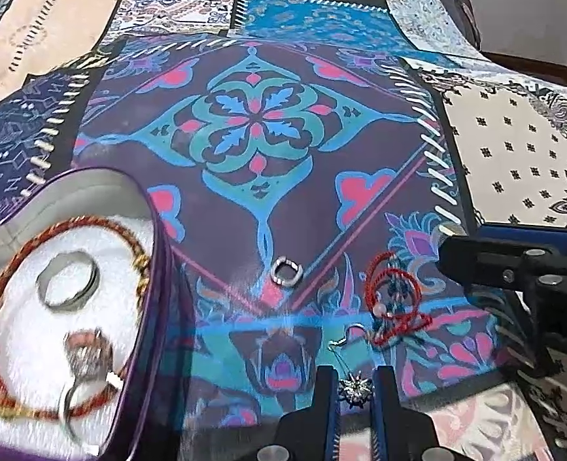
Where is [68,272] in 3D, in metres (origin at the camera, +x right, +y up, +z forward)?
(-0.068, -0.011, 0.112)

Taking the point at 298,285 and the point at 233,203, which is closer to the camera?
the point at 298,285

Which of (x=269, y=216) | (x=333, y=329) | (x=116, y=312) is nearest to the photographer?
(x=116, y=312)

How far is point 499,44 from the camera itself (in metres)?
1.576

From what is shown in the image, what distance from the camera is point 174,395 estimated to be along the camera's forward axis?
0.350ft

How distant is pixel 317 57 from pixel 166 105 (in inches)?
3.85

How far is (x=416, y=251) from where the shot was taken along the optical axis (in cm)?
16.4

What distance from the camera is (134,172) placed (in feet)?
0.569

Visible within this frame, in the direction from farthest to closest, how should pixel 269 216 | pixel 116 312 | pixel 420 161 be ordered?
pixel 420 161 → pixel 269 216 → pixel 116 312

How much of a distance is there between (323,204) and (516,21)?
6.350 ft

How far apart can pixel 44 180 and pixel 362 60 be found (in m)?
0.201

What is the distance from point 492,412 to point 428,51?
47.0 centimetres

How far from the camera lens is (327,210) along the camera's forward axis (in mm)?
166

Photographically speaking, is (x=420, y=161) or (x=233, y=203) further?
(x=420, y=161)

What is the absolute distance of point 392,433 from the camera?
81mm

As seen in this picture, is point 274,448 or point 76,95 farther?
point 76,95

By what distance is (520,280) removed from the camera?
0.376 feet

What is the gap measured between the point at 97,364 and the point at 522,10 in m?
2.039

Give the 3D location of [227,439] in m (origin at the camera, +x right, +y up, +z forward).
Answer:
(-0.018, -0.058, 0.103)

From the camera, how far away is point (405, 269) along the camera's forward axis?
15.7 cm

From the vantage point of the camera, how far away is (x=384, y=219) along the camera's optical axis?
0.170 meters

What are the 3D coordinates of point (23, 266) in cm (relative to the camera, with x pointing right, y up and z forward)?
(-8.9, -0.9, 11.4)

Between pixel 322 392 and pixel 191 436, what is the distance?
0.041 meters
